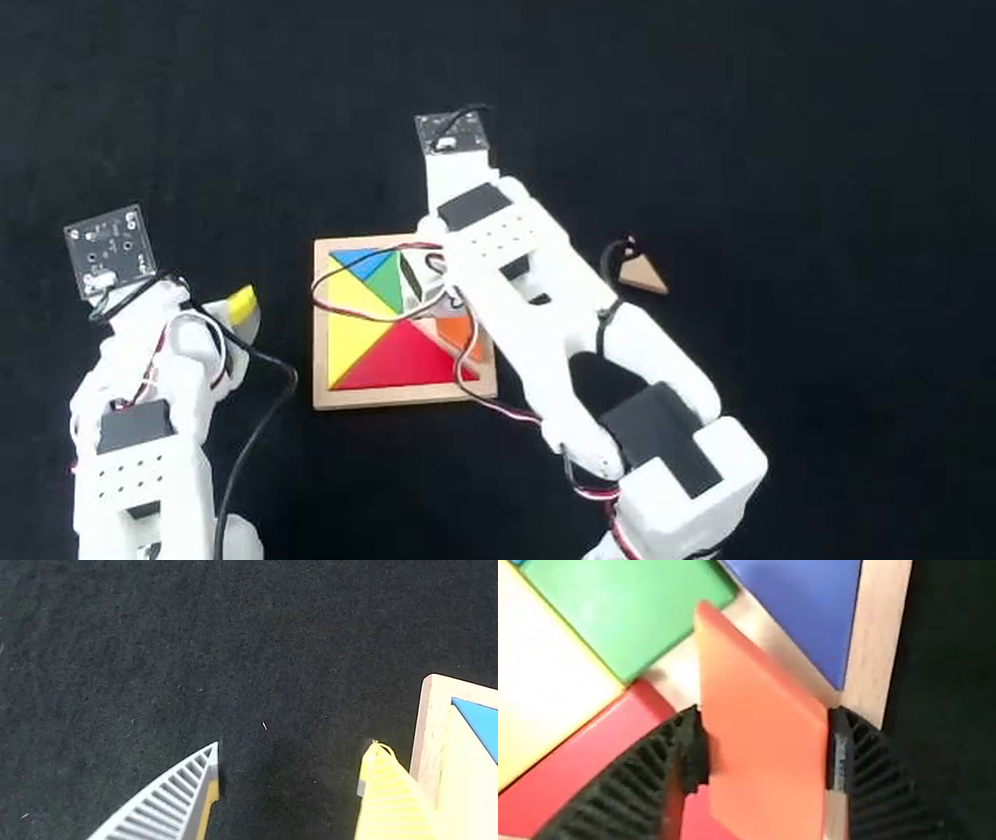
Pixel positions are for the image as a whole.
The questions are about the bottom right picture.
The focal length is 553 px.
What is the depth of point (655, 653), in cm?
13.4
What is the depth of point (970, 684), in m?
0.135
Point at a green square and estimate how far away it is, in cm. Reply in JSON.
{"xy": [626, 571], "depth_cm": 12.8}
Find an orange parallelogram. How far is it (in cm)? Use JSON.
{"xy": [761, 782], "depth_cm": 12.5}
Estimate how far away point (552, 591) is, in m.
0.131
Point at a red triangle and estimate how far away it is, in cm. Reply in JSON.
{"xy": [585, 761], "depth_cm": 14.6}
